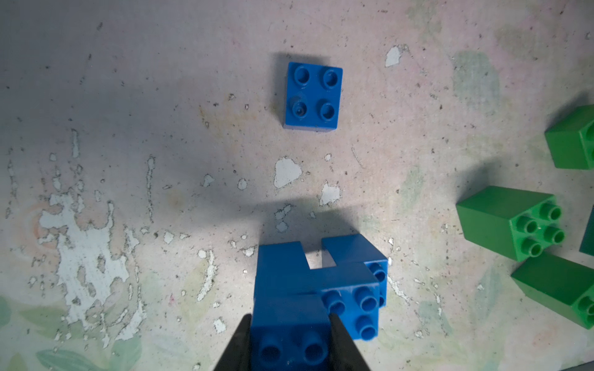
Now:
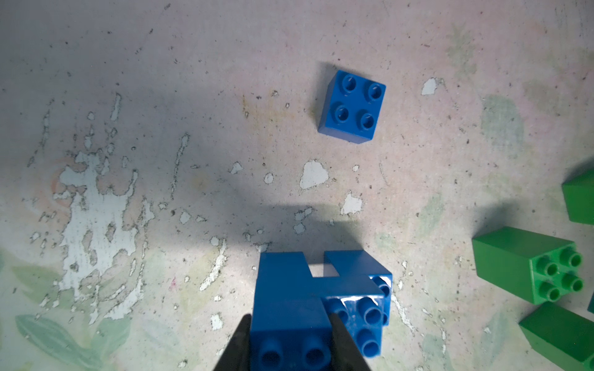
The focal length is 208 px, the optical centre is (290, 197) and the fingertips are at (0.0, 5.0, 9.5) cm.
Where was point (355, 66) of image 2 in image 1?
[310, 50]
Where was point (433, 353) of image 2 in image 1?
[430, 317]
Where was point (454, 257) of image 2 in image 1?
[440, 225]
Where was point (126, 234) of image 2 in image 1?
[117, 263]
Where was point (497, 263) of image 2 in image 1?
[481, 226]
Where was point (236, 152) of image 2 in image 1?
[204, 164]
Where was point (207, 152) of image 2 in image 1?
[175, 170]
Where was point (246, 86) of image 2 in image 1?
[200, 95]
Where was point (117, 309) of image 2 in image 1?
[125, 330]
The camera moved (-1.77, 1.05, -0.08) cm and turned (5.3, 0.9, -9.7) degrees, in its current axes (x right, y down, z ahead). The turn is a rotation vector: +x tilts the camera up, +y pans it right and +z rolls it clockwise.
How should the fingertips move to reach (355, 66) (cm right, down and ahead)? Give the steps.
Match in image 1: (310, 50)
Lens distortion: small
With the camera's turn undone = (310, 50) rotated by (-5.3, -0.9, 9.7) degrees = (327, 82)
Shift in x = 327 - 355 = -28 px
Pixels from centre = 327 - 290 = 37 px
Depth = (focal length * move right - pixels from centre * move ahead) / shift = (208 * (-1.77) - 37 * (-0.08)) / (-28) = (-368.16 - (-2.96)) / (-28) = -365.2 / (-28) = 13.0 cm
Right of the camera ≈ 4.1 cm
Down from the camera ≈ -7.7 cm
Offset = (right, down, depth) - fingertips = (4.1, -7.7, 13.0) - (0.0, 5.0, 9.5) = (4.1, -12.7, 3.5) cm
If I closed now, would that point be between the fingertips? no
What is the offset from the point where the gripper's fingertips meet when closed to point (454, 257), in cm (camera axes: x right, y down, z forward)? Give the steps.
Match in image 1: (440, 225)
Lens distortion: small
With the camera's turn undone = (440, 225) rotated by (-5.3, -0.9, 9.7) degrees = (430, 269)
Shift in x = 430 - 454 = -24 px
Pixels from centre = 430 - 290 = 140 px
Depth = (focal length * move right - pixels from centre * move ahead) / shift = (208 * (-1.77) - 140 * (-0.08)) / (-24) = (-368.16 - (-11.2)) / (-24) = -356.96 / (-24) = 14.9 cm
Right of the camera ≈ 11.8 cm
Down from the camera ≈ 3.9 cm
Offset = (right, down, depth) - fingertips = (11.8, 3.9, 14.9) - (0.0, 5.0, 9.5) = (11.8, -1.1, 5.4) cm
If I closed now, would that point be between the fingertips? no
